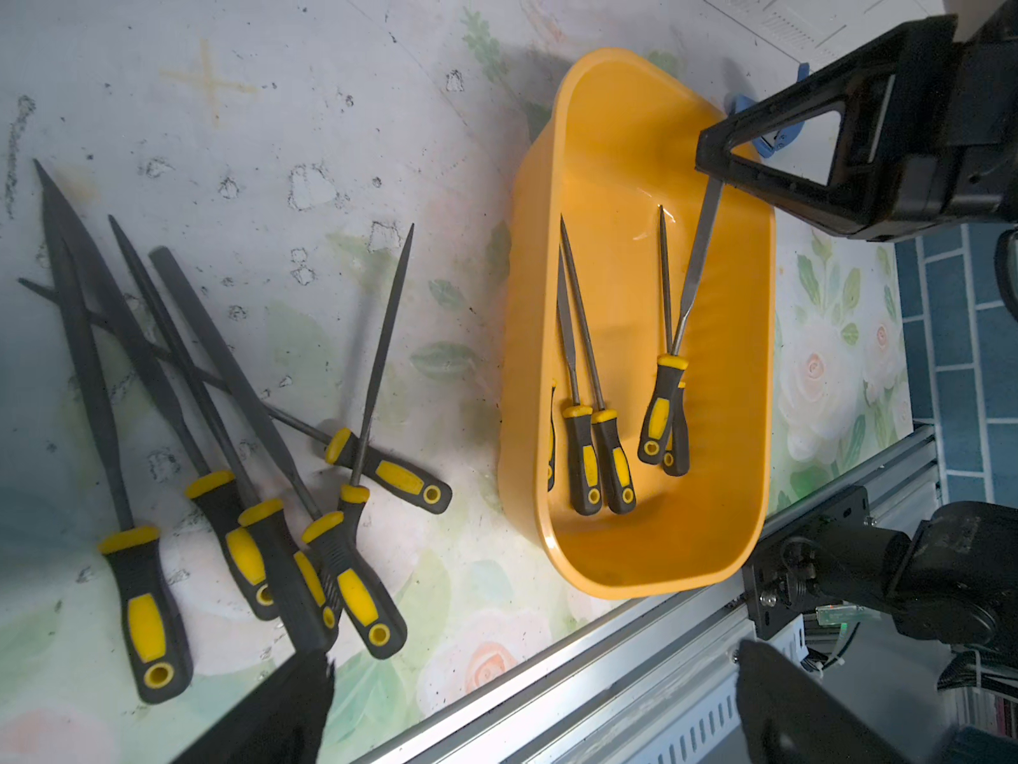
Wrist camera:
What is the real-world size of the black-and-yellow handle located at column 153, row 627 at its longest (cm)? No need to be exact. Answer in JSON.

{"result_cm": 6}

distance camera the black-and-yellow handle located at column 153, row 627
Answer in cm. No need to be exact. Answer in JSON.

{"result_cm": 16}

